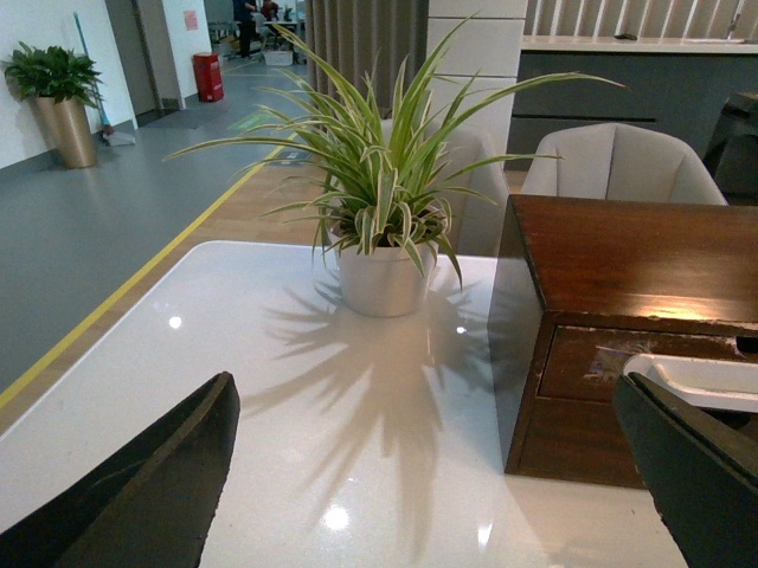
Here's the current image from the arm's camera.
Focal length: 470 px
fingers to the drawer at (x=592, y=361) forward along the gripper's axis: 227 millimetres
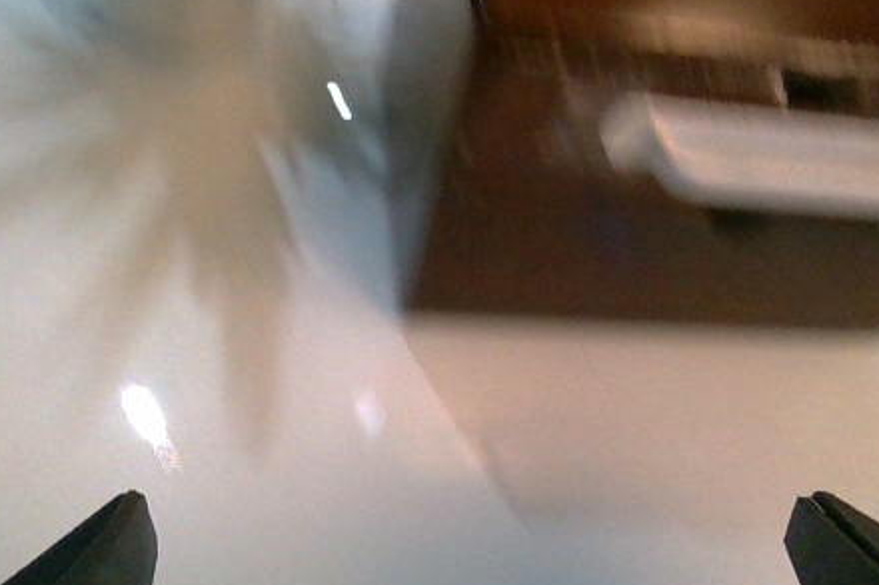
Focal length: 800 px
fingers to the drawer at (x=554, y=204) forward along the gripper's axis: 319 millimetres
